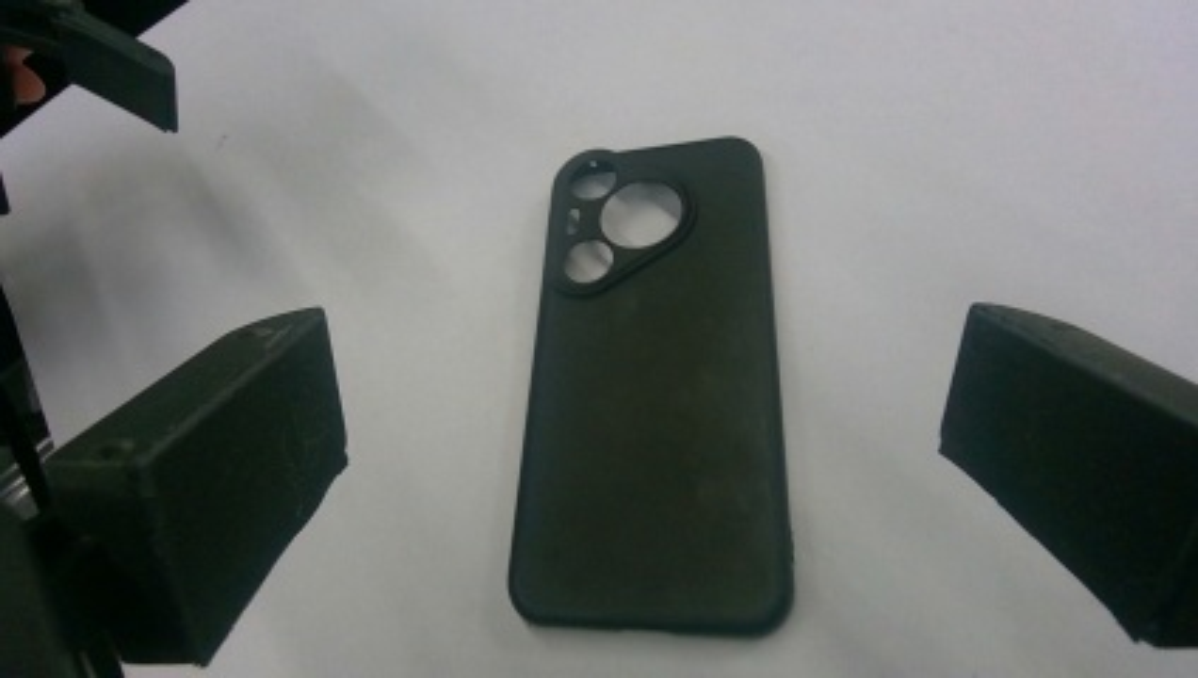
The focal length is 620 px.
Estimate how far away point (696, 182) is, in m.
0.218
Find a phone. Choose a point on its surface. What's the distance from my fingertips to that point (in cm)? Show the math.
Where the fingertips would meet: at (646, 374), depth ~ 11.2 cm
Phone: at (656, 382), depth ~ 18.8 cm
Ahead = object depth - fingertip depth = 18.8 - 11.2 = 7.6 cm
Right of the fingertips ~ 0.9 cm
Down from the fingertips ~ 0.7 cm
Straight-line distance = sqrt(ahead**2 + right**2 + down**2) = sqrt(7.6**2 + 0.9**2 + 0.7**2) = 7.7 cm
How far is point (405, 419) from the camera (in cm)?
21.6
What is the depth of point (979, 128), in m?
0.208
